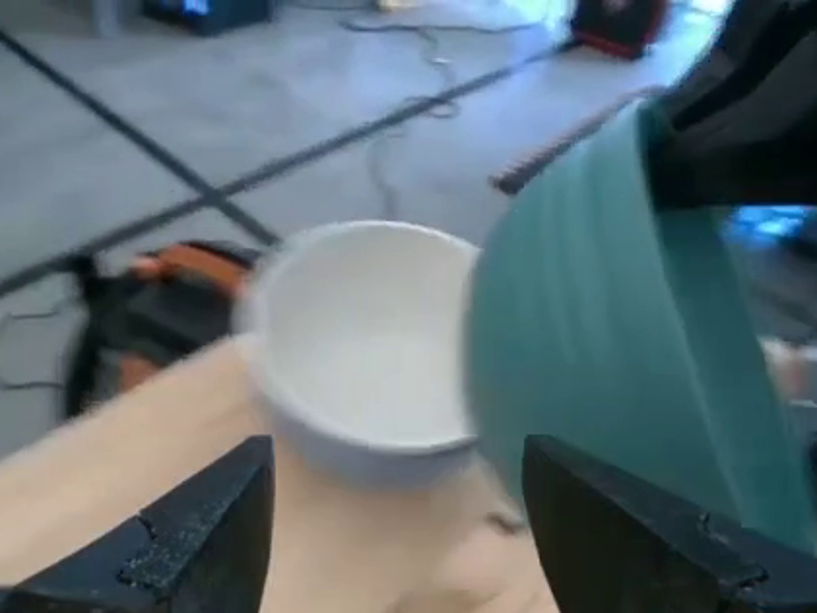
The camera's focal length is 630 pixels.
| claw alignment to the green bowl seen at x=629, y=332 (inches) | 2.2 right; 0.5 up |
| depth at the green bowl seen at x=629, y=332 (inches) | 5.6 |
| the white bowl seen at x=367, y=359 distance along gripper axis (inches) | 10.2 |
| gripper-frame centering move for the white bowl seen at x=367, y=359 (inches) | 0.1 right; 3.0 down |
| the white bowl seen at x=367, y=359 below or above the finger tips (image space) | above |
